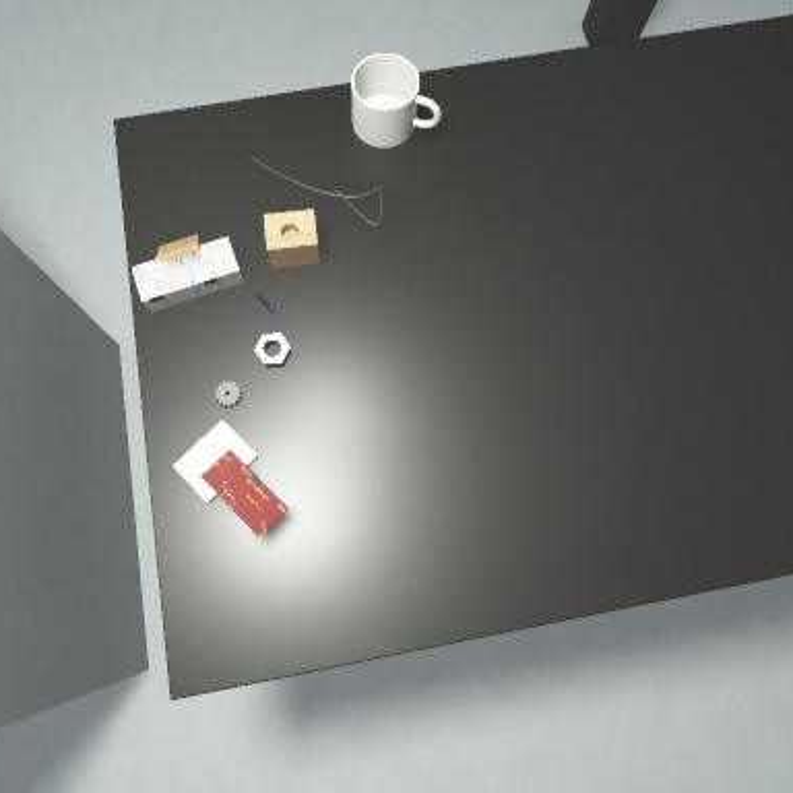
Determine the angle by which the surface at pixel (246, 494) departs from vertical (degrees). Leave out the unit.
79
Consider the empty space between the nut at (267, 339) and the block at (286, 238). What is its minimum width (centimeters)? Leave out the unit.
10.3
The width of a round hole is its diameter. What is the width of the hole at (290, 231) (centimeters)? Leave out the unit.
2.4
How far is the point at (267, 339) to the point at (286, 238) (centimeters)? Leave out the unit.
13.8
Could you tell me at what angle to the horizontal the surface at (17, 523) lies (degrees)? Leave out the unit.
90
